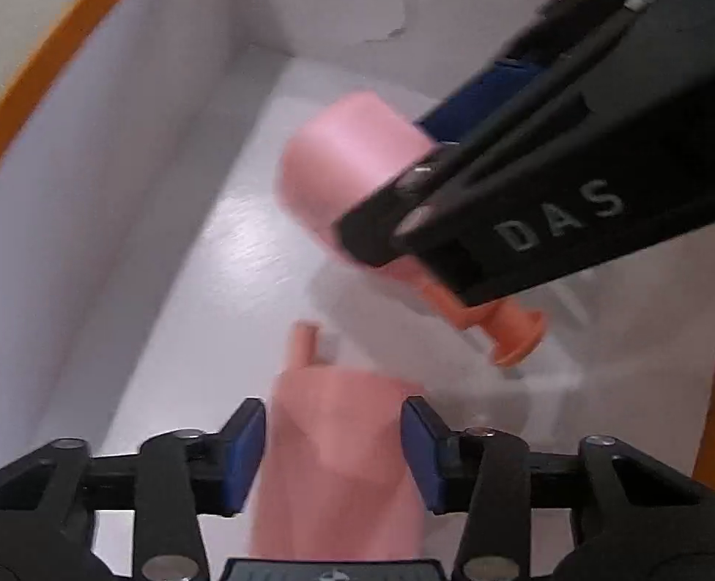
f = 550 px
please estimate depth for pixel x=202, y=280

23.0 centimetres.

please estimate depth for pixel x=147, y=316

22.5 centimetres.

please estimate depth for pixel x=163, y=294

22.8 centimetres.

